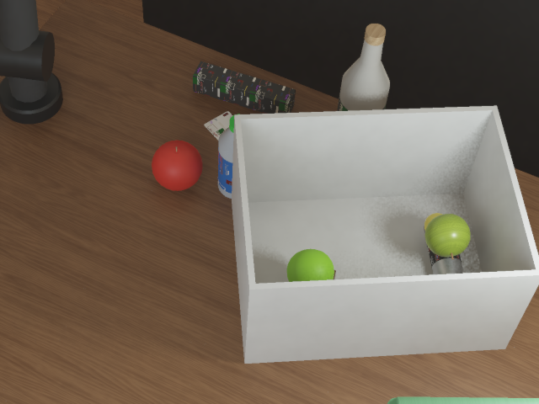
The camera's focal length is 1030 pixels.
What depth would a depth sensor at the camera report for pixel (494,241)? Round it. 1.6 meters
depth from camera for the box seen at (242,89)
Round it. 1.8 meters
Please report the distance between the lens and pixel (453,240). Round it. 1.5 meters
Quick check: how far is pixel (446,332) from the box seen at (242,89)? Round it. 0.6 meters
